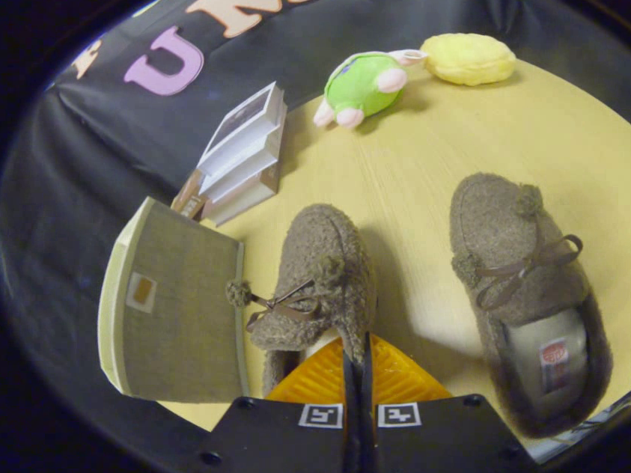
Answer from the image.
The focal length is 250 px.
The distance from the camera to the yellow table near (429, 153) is 0.270 m.
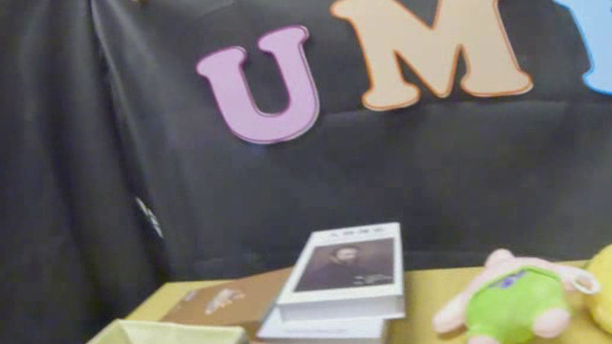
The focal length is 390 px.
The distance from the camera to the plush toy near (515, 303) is 0.402 m.
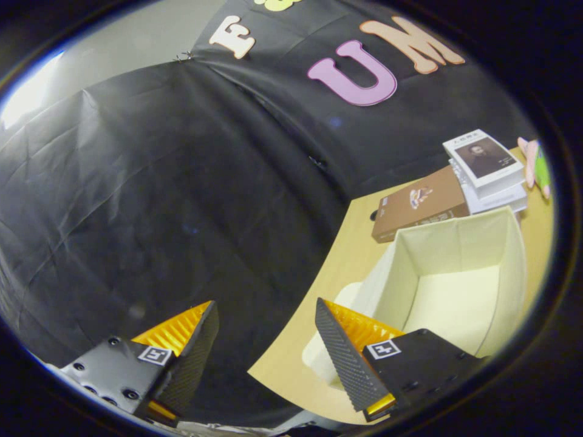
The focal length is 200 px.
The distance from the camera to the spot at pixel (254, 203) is 0.667 m.
